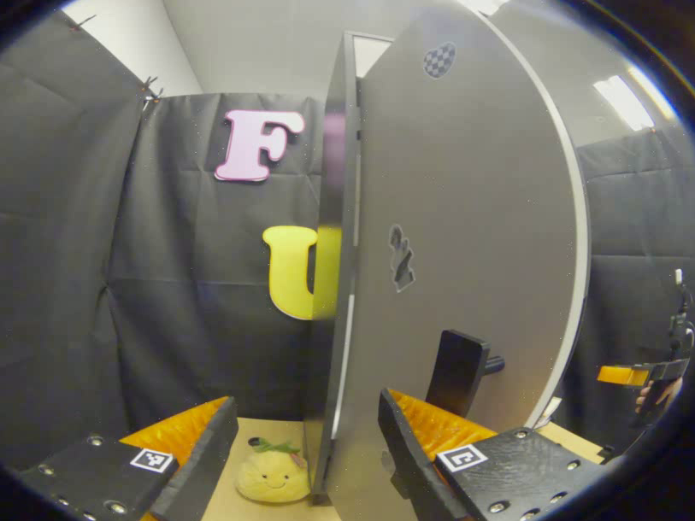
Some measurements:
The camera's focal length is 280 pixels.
depth to the point at (304,271) - 82.1 cm.
the point at (73,334) camera distance - 43.7 cm.
the point at (286,255) camera depth - 81.0 cm.
the point at (151,418) distance from lens - 65.5 cm.
viewer distance to the point at (327,389) - 33.8 cm.
the point at (345,177) observed depth - 33.4 cm.
